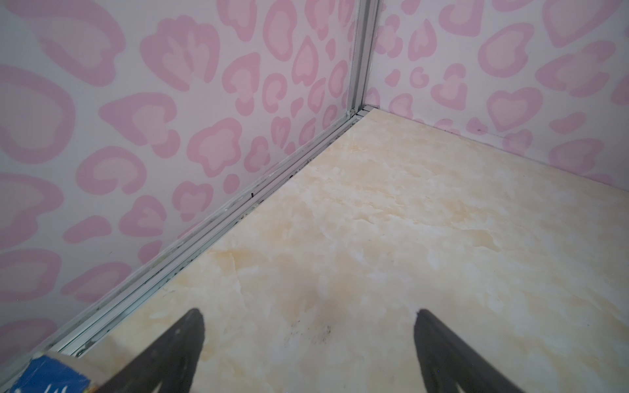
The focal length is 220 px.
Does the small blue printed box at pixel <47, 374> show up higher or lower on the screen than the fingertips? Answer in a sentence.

In the 2D image, the small blue printed box at pixel <47, 374> appears lower than the fingertips.

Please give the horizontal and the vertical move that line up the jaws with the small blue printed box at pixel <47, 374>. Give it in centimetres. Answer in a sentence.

Depth aside, aligning with the small blue printed box at pixel <47, 374> needs a move of 19.1 cm to the left and 9.6 cm down.

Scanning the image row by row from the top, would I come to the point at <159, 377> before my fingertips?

No.

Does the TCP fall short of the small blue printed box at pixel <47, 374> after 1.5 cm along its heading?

Yes

